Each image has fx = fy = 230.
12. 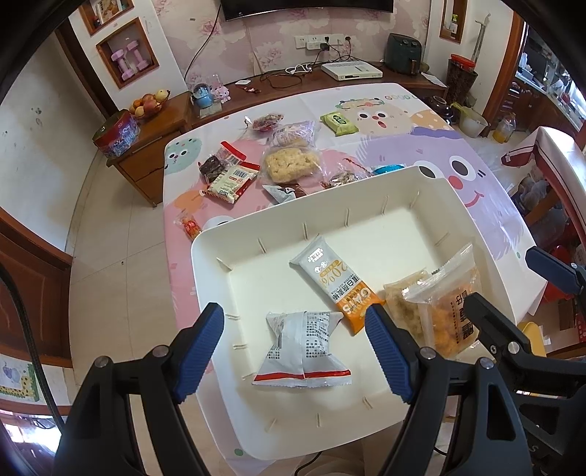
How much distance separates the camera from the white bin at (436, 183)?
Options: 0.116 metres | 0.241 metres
0.241 metres
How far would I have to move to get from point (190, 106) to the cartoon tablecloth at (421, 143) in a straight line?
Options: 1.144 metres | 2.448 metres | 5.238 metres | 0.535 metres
1.144 metres
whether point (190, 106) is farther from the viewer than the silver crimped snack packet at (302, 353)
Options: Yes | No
Yes
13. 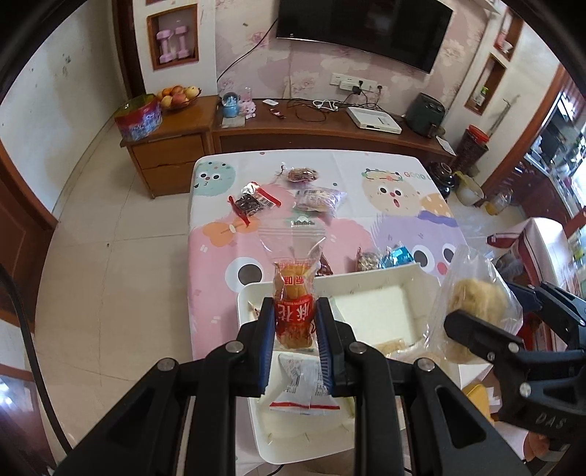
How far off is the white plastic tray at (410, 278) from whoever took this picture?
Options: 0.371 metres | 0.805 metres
0.371 metres
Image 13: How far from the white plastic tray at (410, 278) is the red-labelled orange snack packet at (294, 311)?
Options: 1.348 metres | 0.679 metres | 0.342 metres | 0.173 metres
0.342 metres
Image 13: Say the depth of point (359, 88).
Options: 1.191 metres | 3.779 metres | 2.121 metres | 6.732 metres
1.191 metres
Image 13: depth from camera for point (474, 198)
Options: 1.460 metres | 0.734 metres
1.460 metres
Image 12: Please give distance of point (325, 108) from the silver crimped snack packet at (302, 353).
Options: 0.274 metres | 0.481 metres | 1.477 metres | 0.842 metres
0.481 metres
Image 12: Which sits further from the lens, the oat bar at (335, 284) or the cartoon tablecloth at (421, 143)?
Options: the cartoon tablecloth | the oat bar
the cartoon tablecloth
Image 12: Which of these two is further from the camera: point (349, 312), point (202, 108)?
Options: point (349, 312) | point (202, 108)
point (202, 108)
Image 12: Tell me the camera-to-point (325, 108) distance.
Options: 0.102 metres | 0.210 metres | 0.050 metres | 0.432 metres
0.432 metres
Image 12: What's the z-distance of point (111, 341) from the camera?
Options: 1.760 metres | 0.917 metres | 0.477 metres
0.917 metres
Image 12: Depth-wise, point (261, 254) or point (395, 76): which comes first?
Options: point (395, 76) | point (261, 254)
point (261, 254)
